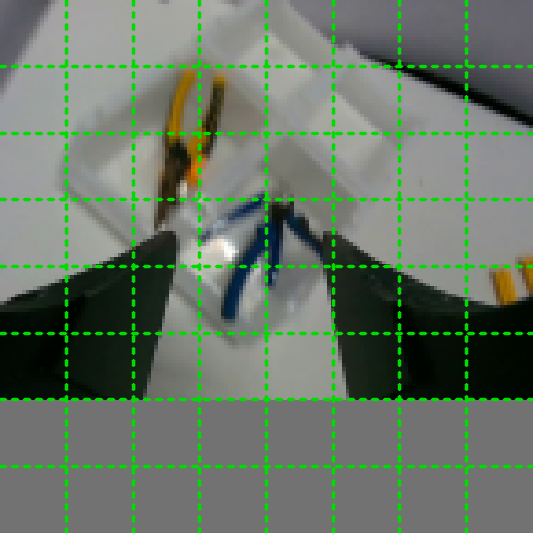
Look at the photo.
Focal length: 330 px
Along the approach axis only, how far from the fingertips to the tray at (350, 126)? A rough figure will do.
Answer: 28cm.
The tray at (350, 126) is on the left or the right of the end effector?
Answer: Right.
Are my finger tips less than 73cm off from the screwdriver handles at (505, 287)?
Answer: Yes.
